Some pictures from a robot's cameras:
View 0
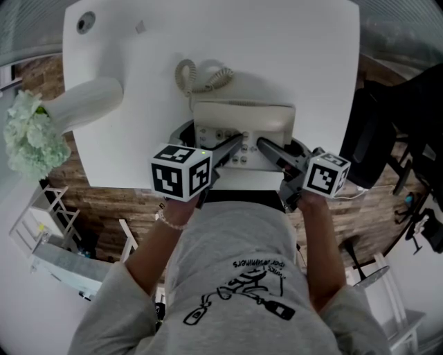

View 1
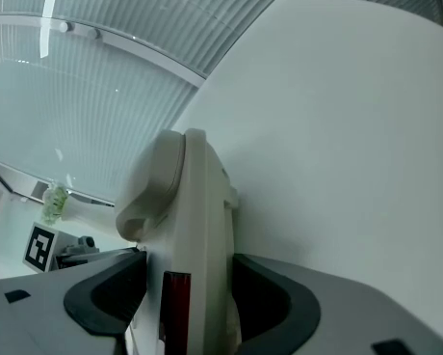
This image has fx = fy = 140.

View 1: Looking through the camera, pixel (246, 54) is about 22.0 centimetres away.
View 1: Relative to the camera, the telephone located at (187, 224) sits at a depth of 6.1 centimetres.
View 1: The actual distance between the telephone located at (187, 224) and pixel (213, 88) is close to 30.6 centimetres.
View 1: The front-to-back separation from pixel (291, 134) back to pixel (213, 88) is 15.4 centimetres.
